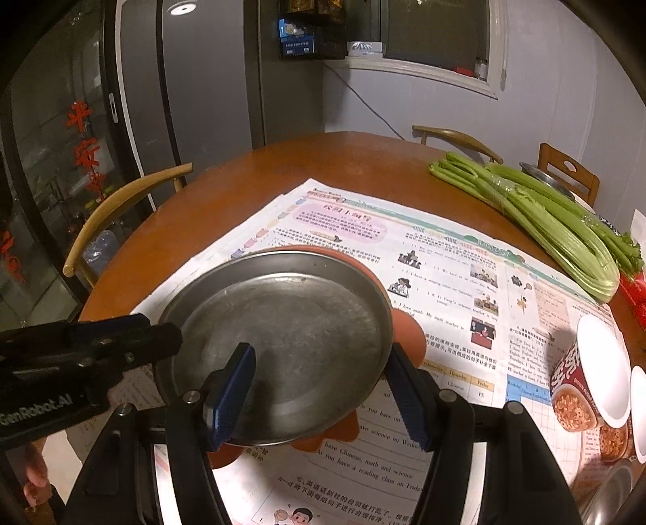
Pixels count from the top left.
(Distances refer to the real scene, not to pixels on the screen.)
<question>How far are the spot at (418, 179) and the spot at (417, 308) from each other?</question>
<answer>~290 mm</answer>
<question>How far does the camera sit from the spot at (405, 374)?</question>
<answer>~90 mm</answer>
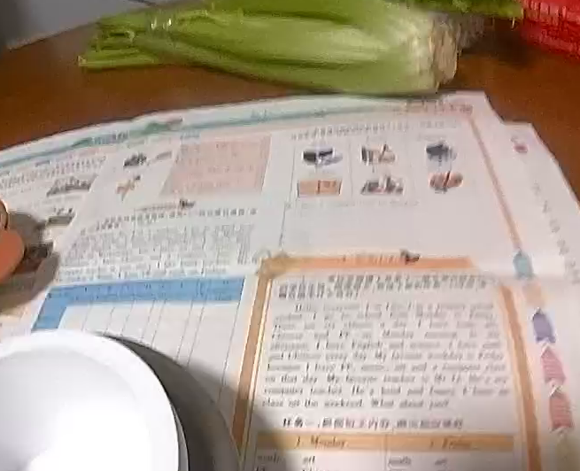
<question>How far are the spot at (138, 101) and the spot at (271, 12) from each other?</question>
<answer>~139 mm</answer>
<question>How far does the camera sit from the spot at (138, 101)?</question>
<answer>~457 mm</answer>
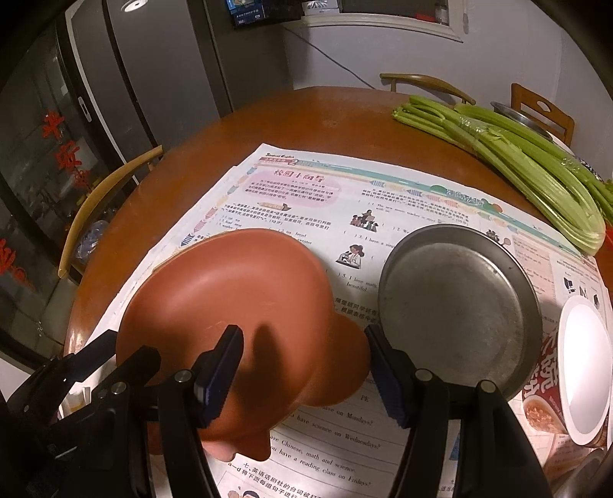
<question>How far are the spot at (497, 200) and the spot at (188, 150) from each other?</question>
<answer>~483 mm</answer>
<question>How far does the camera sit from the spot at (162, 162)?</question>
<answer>~347 mm</answer>
